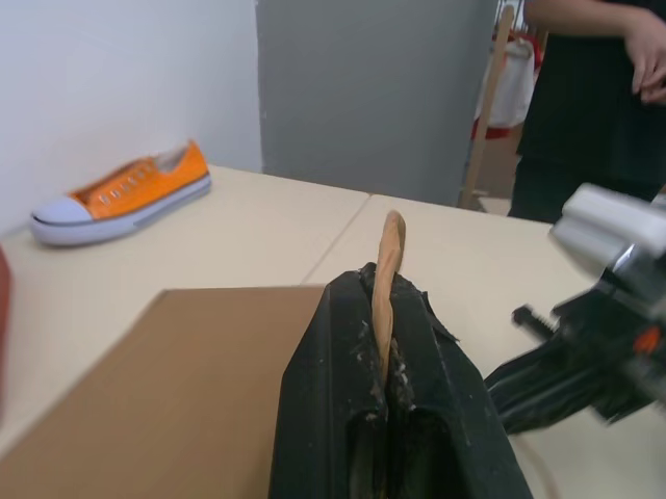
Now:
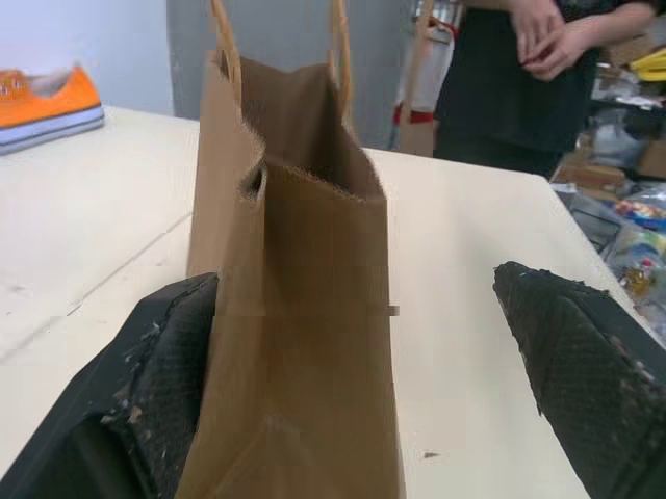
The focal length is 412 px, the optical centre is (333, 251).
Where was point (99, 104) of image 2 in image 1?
[207, 172]
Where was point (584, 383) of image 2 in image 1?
on the gripper
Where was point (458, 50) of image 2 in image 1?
[539, 84]
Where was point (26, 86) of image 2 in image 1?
[154, 167]
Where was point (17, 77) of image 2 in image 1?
[149, 162]
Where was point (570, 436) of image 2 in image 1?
on the gripper
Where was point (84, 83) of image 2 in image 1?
[197, 156]
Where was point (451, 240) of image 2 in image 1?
hidden
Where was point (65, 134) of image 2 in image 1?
[183, 203]
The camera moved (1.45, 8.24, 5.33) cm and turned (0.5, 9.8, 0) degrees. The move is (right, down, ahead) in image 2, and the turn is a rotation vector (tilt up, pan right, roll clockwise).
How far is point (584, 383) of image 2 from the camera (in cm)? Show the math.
Match in image 1: it moves with the camera, so can't triangulate
Depth ≈ 6.8 cm
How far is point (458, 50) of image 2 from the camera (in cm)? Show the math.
Match in image 1: (539, 84)
Lens distortion: small
Corrected for the turn = (539, 84) rotated by (-0.5, -9.8, 0) degrees = (457, 99)
Disparity in y = 99 - 50 = 49 px
Pixels from centre = 99 - 251 = -152 px
Depth = (focal length × move down - pixels from centre × move ahead) / disparity = (412 × 8.24 - (-152) × 5.33) / 49 = (3394.88 - (-810.16)) / 49 = 4205.04 / 49 = 85.8 cm
